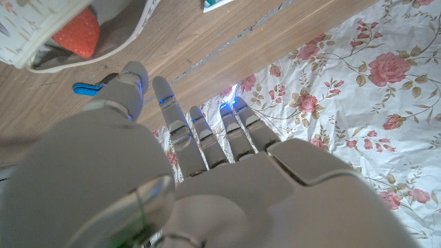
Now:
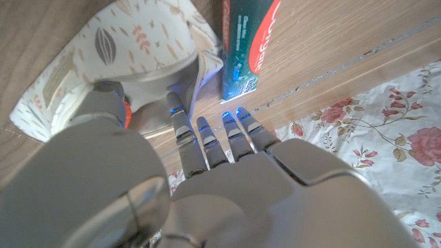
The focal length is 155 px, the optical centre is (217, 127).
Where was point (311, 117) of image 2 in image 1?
[288, 57]
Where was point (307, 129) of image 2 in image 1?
[284, 68]
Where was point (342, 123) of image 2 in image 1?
[316, 59]
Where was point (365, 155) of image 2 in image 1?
[334, 85]
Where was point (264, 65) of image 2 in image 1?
out of view
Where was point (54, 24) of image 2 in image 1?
out of view
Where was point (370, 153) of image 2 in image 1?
[338, 83]
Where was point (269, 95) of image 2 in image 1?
[253, 13]
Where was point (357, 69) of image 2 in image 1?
out of view
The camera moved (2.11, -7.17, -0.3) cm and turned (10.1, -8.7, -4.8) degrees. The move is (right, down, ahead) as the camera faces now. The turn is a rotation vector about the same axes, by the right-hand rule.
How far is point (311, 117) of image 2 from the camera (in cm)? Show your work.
Same point in image 1: (288, 57)
Lens distortion: small, but non-square pixels can throw off triangulation
Depth ≈ 50.2 cm
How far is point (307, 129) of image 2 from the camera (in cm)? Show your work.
Same point in image 1: (284, 68)
Lens distortion: small, but non-square pixels can throw off triangulation
Depth ≈ 49.9 cm
